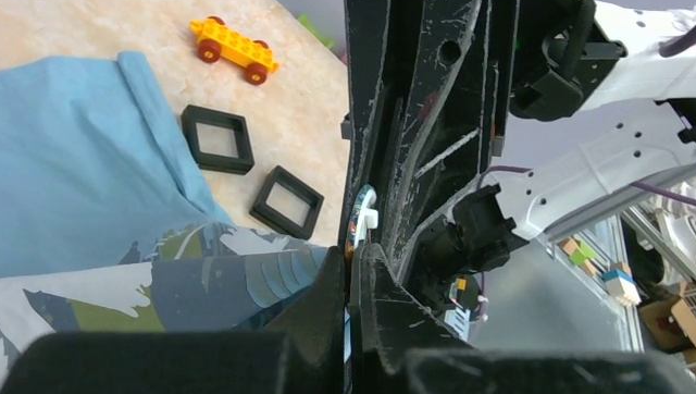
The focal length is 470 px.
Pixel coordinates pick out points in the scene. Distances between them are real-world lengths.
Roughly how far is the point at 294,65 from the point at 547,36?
1.567 feet

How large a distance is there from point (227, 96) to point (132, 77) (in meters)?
0.117

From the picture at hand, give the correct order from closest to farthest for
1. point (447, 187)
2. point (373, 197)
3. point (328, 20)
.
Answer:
point (373, 197) → point (447, 187) → point (328, 20)

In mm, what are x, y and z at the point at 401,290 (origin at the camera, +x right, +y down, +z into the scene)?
(12, 21, 105)

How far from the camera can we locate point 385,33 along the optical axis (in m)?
0.171

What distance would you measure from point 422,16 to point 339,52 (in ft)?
2.296

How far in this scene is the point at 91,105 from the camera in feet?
1.481

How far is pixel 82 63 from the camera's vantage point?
0.467 m

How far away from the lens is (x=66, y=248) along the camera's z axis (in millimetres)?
369

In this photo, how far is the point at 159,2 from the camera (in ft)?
1.921

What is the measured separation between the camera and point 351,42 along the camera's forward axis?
176 mm

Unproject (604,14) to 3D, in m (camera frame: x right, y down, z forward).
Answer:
(0.173, -0.123, 0.310)

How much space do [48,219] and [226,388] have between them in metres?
0.414

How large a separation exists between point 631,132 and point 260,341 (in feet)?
1.724

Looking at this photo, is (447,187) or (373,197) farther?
(447,187)

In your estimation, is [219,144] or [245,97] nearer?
[219,144]

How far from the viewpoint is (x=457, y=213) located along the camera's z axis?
57.6 cm

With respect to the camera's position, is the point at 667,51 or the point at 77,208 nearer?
the point at 667,51

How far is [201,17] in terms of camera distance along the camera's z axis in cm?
62.2

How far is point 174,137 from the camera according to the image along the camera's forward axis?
48.7cm

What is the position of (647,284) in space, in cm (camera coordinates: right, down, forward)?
(90.5, 26.5, 139.0)

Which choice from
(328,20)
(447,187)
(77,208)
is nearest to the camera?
(447,187)

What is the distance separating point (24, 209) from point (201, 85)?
0.825 ft
